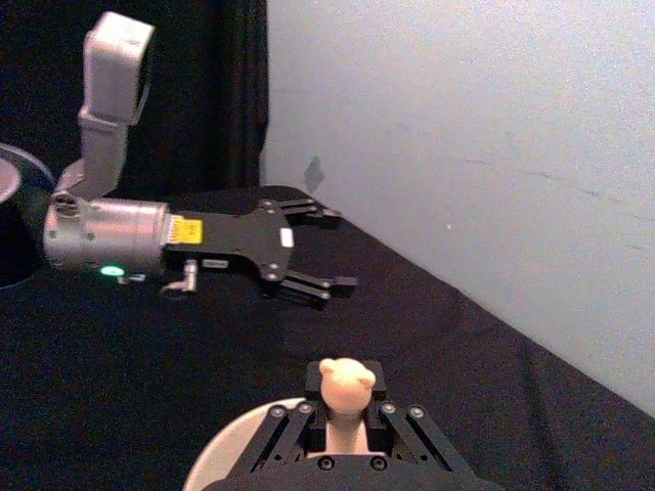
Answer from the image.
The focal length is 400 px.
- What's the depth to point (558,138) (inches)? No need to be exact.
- Roughly 16 inches from the viewpoint.
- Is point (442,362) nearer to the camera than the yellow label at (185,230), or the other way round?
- The closer one is the yellow label at (185,230).
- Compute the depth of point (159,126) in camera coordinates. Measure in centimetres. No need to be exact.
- Estimated at 85 centimetres.
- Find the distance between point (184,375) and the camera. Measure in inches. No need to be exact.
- 14 inches or so.
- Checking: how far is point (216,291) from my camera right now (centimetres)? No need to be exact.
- It's 48 centimetres away.
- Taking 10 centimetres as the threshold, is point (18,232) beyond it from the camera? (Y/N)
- Y
